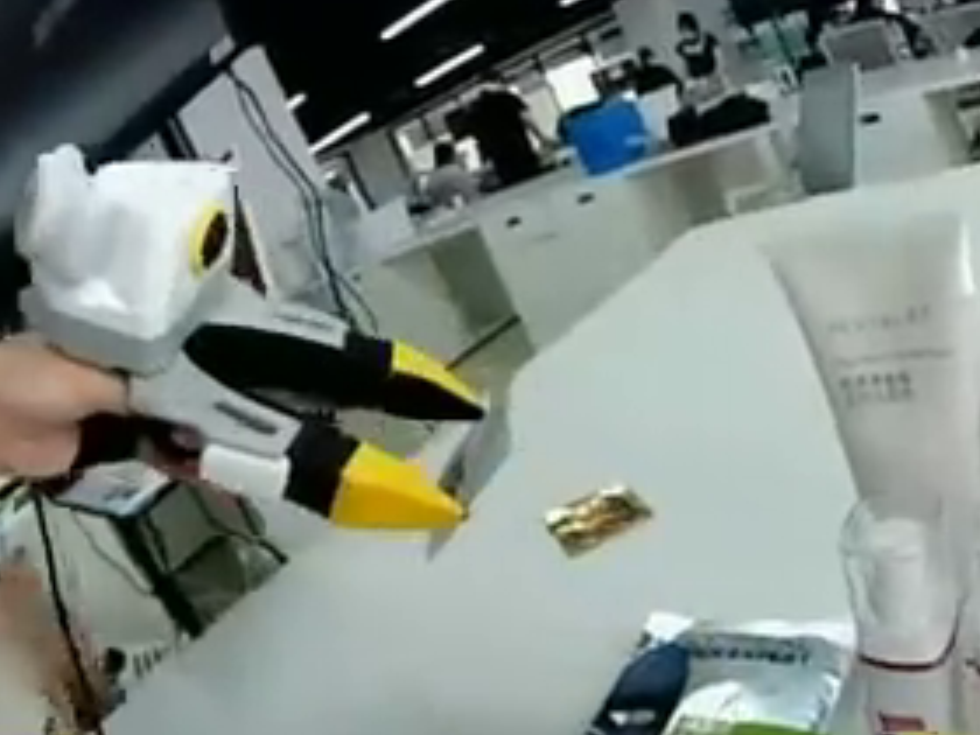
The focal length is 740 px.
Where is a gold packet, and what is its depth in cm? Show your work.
Pixel: (603, 512)
Opposite edges: (557, 538), (634, 495)
Span in the image = sqrt((634 - 557)**2 + (538 - 495)**2) = 88 px
Physical span ~ 6.1 cm
Depth = focal length * physical span / span in the image = 740 * 6.1 / 88 = 51.3 cm
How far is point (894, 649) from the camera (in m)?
0.174
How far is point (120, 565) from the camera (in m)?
1.685
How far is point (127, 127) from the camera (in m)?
0.656
